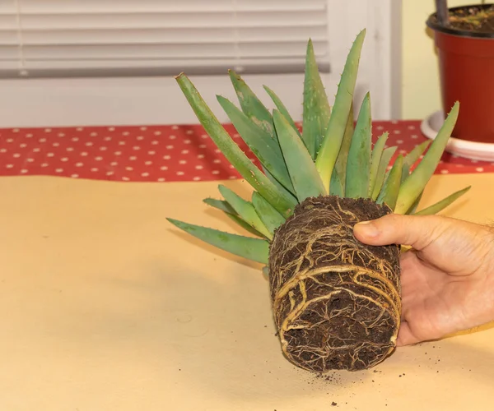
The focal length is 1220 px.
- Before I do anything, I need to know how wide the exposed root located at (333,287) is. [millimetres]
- 87 mm
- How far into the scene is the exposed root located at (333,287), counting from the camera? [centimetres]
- 81.1 cm
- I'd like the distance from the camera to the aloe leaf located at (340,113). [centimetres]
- 88.6 cm
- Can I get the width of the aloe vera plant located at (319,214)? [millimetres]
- 209 mm
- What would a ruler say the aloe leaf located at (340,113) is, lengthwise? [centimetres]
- 12.0 cm
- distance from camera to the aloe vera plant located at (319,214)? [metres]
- 0.849 m
